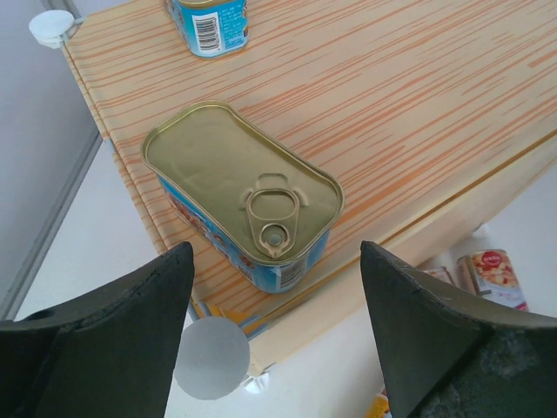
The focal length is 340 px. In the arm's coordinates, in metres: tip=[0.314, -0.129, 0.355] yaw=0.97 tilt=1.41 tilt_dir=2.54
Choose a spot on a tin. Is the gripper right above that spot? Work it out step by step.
Tin: pixel (265, 206)
Where the gripper would land: (276, 251)
Offset right in the picture: about -0.005 m
Offset up in the picture: about 0.017 m
Picture right, in the arm's axes = (cos(yaw), sin(yaw)) = (cos(0.97), sin(0.97)) = (0.565, 0.825)
Picture up, in the arm's axes = (-sin(yaw), cos(yaw)) = (-0.825, 0.565)
Move = offset right * picture right + offset up * picture up = -0.005 * (0.565, 0.825) + 0.017 * (-0.825, 0.565) = (-0.017, 0.005) m
Target = tip + move = (0.314, -0.129) + (-0.017, 0.005) = (0.297, -0.124) m
Length of the move = sqrt((-0.017)^2 + 0.005^2) = 0.018 m
Lined up (within 0.02 m)? 0.018 < 0.02, so yes
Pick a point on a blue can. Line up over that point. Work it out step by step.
Blue can: pixel (213, 25)
Where the gripper would land: (276, 251)
Offset right in the picture: about -0.045 m
Offset up in the picture: about 0.181 m
Picture right, in the arm's axes = (cos(yaw), sin(yaw)) = (cos(0.97), sin(0.97)) = (0.565, 0.825)
Picture up, in the arm's axes = (-sin(yaw), cos(yaw)) = (-0.825, 0.565)
Move = offset right * picture right + offset up * picture up = -0.045 * (0.565, 0.825) + 0.181 * (-0.825, 0.565) = (-0.175, 0.065) m
Target = tip + move = (0.314, -0.129) + (-0.175, 0.065) = (0.139, -0.064) m
Length of the move = sqrt((-0.175)^2 + 0.065^2) = 0.187 m
Already lined up (within 0.02 m)? 0.187 >= 0.02, so no
